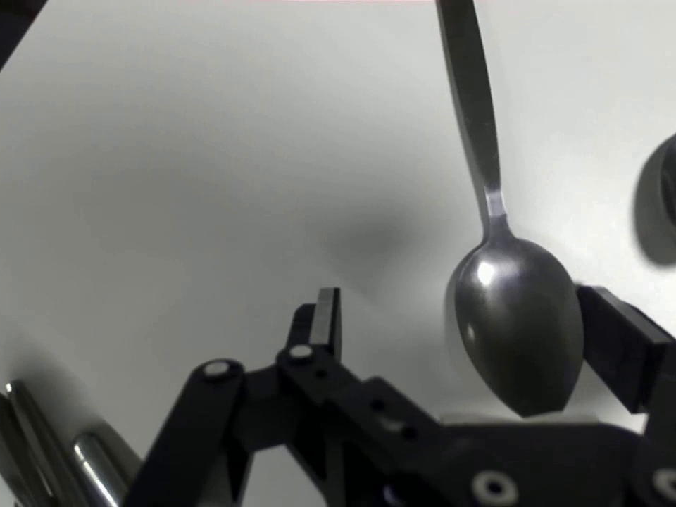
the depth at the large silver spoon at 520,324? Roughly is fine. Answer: 16 centimeters.
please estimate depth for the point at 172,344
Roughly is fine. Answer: 19 centimeters.
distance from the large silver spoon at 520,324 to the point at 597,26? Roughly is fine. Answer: 10 centimeters.
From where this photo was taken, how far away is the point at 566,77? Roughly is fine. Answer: 16 centimeters.
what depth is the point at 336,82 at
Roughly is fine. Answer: 18 centimeters.
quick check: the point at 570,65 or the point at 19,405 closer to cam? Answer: The point at 570,65.
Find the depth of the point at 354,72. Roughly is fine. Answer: 18 centimeters.
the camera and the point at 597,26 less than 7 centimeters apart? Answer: No.
